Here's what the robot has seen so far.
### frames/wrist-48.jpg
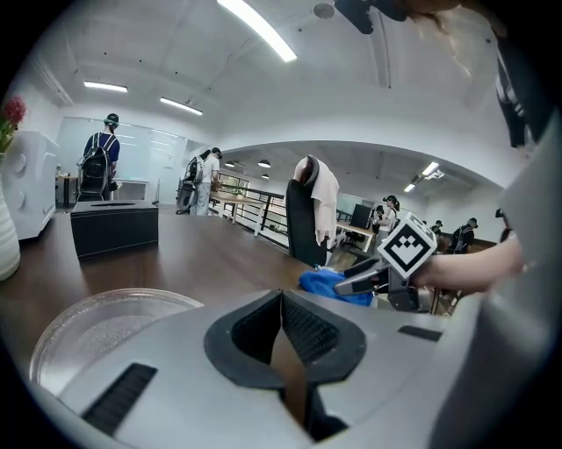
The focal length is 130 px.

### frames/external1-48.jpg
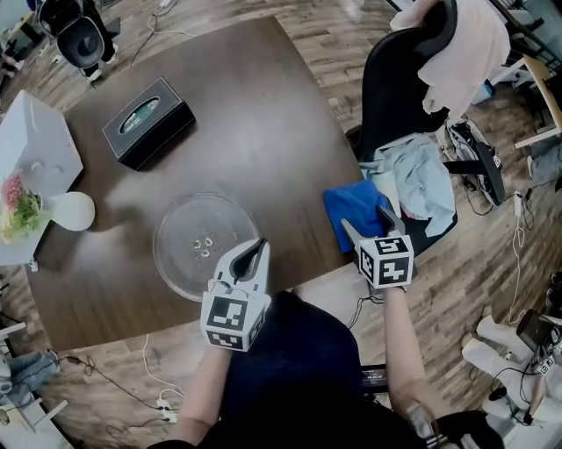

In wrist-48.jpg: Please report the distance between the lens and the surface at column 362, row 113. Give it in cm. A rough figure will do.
167 cm
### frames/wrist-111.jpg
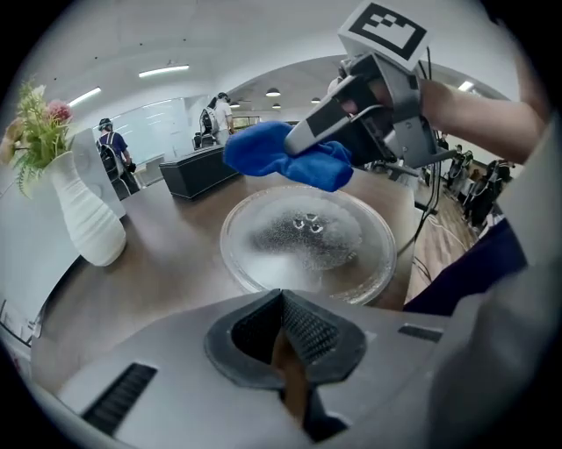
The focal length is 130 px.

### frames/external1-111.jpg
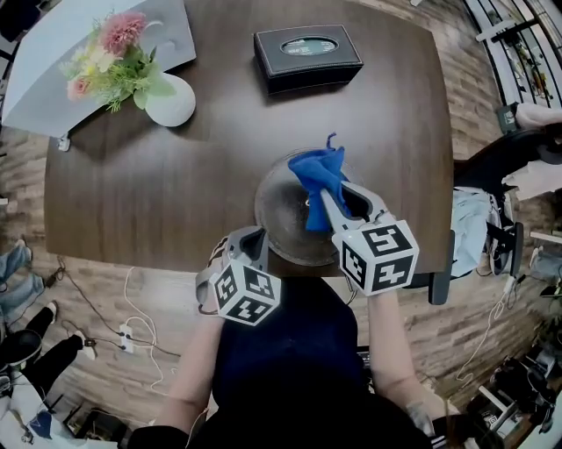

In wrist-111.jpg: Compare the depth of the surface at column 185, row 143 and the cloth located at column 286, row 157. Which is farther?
the surface at column 185, row 143
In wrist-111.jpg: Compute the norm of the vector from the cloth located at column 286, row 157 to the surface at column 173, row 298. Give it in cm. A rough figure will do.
21 cm
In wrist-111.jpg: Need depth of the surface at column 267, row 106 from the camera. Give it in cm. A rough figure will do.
379 cm
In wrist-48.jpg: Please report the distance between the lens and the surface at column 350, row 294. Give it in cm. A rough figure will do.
22 cm
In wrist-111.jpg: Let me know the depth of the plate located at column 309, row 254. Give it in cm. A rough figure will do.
16 cm
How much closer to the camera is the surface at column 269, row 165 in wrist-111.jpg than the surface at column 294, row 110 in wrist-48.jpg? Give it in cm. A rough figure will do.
227 cm
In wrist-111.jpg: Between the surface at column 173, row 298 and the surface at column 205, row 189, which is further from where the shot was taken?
the surface at column 205, row 189
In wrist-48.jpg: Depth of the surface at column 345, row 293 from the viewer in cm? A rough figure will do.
22 cm
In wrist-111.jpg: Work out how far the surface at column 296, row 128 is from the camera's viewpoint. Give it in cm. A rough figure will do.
12 cm
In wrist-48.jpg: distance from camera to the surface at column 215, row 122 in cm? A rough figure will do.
397 cm
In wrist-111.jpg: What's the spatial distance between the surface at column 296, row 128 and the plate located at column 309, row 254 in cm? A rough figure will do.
14 cm
